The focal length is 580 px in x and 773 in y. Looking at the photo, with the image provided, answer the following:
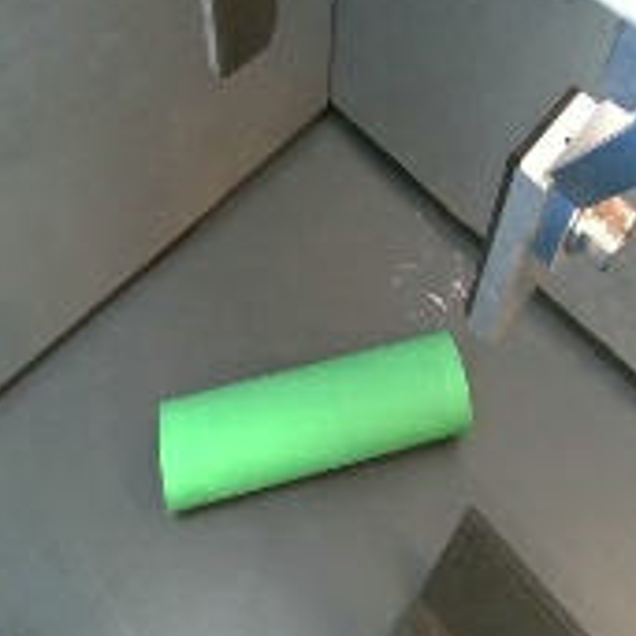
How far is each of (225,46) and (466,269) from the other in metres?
0.242

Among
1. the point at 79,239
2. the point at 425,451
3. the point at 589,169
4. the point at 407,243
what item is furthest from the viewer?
the point at 407,243

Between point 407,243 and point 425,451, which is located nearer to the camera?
point 425,451

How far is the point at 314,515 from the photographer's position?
290 mm

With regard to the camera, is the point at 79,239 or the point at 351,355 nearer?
the point at 351,355

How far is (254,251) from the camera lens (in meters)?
0.360

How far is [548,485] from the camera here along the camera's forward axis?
0.975ft

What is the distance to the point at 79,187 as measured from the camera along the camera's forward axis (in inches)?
12.71

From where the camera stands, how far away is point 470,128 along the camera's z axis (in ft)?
1.170

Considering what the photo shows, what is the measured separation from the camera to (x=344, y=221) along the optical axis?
14.60 inches

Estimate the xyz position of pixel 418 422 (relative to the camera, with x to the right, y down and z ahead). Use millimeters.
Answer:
(49, 38, 286)

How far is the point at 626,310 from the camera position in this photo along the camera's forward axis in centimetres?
31.5

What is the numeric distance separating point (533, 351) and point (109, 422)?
23.5cm

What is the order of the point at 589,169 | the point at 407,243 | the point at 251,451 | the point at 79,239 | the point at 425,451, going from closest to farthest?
the point at 589,169 < the point at 251,451 < the point at 425,451 < the point at 79,239 < the point at 407,243

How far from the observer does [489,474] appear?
0.300m

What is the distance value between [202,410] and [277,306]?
0.256 feet

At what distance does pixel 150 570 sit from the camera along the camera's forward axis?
0.278 metres

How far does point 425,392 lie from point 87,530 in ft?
0.565

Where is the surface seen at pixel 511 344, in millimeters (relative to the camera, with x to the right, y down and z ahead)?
(110, 11, 333)

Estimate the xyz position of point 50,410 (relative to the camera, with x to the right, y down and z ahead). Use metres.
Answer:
(-0.143, 0.037, 0.312)

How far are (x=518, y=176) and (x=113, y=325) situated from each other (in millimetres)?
274

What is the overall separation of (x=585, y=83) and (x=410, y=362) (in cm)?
16.0
